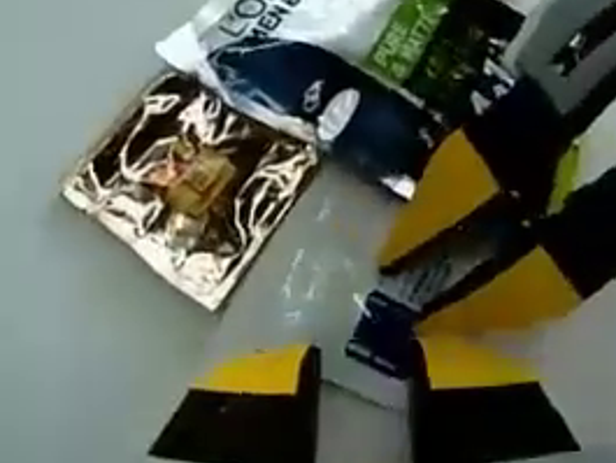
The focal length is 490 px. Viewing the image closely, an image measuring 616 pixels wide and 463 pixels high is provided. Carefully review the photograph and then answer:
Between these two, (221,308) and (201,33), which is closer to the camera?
(221,308)

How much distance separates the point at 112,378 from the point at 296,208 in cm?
7.7

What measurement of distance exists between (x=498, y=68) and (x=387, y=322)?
0.114 meters

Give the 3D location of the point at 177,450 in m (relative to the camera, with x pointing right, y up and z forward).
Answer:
(-0.022, -0.038, 0.076)

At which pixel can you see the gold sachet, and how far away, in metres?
(191, 182), 0.149 metres

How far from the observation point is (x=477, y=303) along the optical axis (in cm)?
12.8

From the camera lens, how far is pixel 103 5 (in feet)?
0.543

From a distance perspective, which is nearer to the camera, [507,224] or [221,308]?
[221,308]

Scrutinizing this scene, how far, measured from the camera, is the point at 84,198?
14.2cm

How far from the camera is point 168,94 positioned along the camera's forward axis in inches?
6.17

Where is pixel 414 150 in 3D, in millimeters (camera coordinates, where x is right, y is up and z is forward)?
(36, 27, 163)

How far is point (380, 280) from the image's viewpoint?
15.0 cm

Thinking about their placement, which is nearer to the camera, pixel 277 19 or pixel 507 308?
pixel 507 308

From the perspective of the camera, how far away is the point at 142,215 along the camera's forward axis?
0.143 metres

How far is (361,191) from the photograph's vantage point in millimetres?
158

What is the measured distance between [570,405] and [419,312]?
2.59 inches

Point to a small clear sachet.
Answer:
(359,315)

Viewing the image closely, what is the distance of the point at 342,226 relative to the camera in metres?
0.154

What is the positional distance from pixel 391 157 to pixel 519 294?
6.5 centimetres
